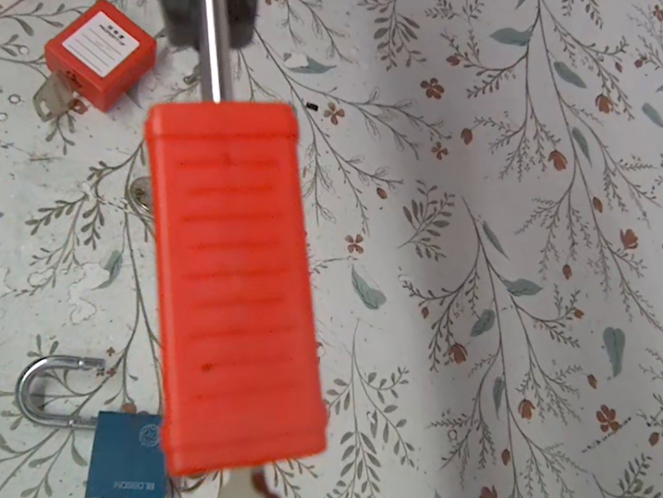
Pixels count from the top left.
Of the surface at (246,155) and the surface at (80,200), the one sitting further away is the surface at (80,200).
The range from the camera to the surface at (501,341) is 386mm.
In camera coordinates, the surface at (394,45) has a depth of 434mm.
